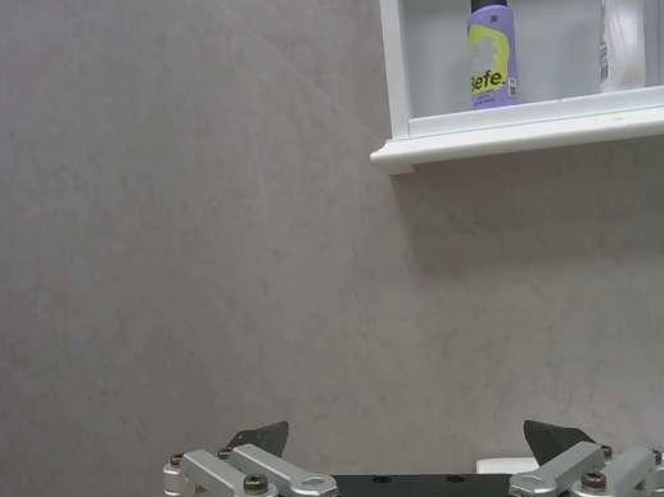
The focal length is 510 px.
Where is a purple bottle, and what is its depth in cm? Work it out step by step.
Location: (493, 52)
Endpoints: (470, 55), (516, 52)
Span in the image = sqrt((516 - 470)^2 + (55 - 52)^2) = 46 px
Physical span ≈ 4.4 cm
Distance = focal length * physical span / span in the image = 510 * 4.4 / 46 = 48.8 cm
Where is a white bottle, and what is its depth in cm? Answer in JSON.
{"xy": [623, 39], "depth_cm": 46.4}
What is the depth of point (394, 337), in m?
0.64
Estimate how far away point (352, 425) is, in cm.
67.1
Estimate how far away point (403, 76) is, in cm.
49.2
